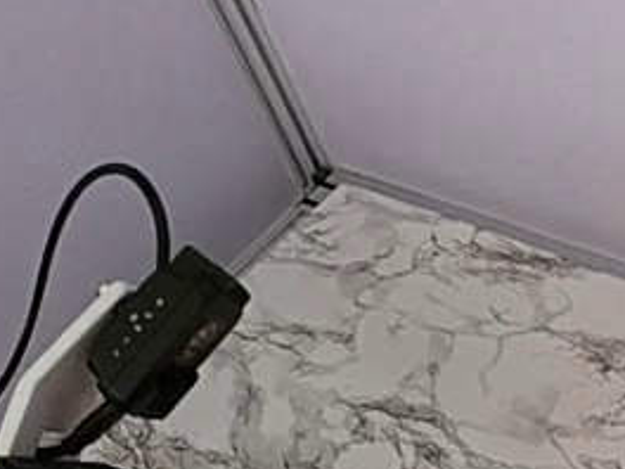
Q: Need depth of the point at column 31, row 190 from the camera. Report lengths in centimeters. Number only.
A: 73
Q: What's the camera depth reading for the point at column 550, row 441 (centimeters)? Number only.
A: 55
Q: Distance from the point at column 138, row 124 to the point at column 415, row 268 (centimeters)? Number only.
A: 30
